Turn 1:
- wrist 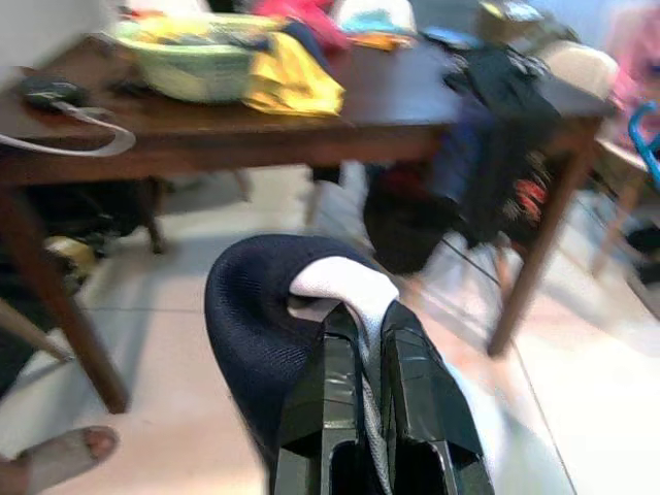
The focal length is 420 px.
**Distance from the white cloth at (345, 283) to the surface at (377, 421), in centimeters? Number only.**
3.1

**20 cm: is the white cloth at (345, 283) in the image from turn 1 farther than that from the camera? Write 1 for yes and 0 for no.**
0

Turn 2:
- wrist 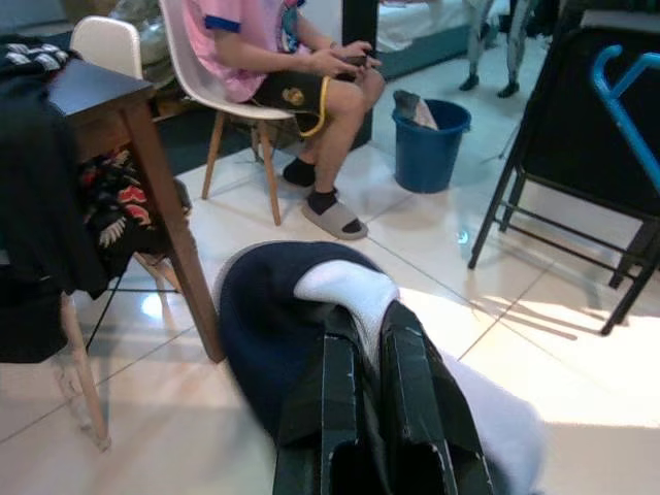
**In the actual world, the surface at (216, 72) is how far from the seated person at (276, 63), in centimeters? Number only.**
17.2

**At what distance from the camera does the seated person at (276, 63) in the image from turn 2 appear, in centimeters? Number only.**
111.1

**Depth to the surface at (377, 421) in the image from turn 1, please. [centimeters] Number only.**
7.8

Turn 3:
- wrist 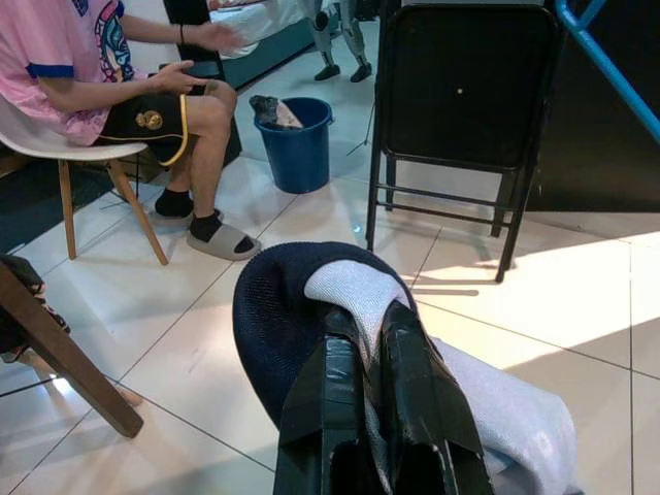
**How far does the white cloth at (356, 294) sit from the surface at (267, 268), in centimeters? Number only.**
3.5

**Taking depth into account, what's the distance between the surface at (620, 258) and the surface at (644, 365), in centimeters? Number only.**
35.5

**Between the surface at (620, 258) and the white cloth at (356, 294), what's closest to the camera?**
white cloth at (356, 294)

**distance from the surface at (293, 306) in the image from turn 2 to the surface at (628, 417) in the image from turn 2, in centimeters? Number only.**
106.3

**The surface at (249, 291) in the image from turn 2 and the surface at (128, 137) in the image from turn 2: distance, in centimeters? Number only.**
59.4

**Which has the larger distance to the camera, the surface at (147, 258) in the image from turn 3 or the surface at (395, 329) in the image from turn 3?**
surface at (147, 258) in the image from turn 3

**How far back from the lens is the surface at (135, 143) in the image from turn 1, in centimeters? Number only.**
54.9

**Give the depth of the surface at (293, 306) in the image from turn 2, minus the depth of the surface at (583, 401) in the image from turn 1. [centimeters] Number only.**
-83.9

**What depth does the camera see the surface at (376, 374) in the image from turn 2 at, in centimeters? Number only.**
8.2

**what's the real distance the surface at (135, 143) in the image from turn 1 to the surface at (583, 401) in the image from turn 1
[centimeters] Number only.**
104.0

